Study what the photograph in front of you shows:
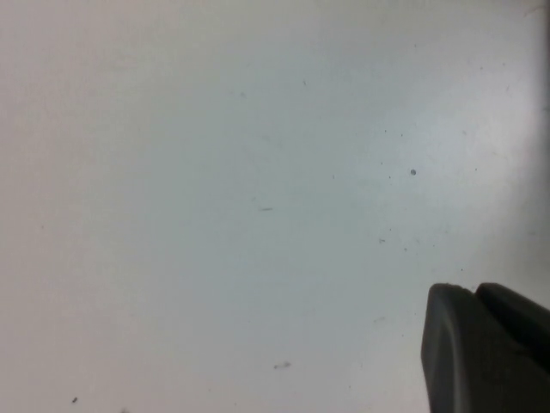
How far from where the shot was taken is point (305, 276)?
265 millimetres

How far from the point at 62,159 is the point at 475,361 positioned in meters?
0.202

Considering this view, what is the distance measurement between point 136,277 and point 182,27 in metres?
0.126

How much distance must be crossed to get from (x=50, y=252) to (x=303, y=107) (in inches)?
5.72

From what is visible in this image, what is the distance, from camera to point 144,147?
0.806 ft

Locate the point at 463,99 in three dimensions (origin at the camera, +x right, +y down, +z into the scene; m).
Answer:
(0.117, -0.073, 0.321)

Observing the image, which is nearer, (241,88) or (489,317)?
(489,317)

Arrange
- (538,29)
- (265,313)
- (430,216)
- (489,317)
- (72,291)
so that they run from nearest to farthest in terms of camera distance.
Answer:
(489,317), (72,291), (265,313), (430,216), (538,29)

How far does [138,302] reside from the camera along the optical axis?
23.4 cm

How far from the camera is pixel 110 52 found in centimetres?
24.7

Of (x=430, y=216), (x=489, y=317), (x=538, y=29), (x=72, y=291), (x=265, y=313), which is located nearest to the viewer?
(x=489, y=317)

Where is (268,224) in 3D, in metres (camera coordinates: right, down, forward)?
(-0.002, 0.003, 0.263)

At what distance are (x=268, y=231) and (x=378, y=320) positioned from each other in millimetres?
76

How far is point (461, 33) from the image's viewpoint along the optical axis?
329 millimetres

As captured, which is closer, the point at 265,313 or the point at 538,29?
the point at 265,313

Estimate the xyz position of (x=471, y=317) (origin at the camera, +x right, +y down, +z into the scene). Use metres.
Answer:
(0.036, 0.018, 0.094)

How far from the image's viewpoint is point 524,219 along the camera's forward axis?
0.323 meters

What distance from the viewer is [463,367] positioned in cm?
7.8

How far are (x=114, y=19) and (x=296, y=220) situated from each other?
13.1cm

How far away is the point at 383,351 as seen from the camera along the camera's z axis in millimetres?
274

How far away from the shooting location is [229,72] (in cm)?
26.8

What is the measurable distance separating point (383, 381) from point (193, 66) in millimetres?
187

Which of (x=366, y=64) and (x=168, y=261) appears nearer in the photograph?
(x=168, y=261)
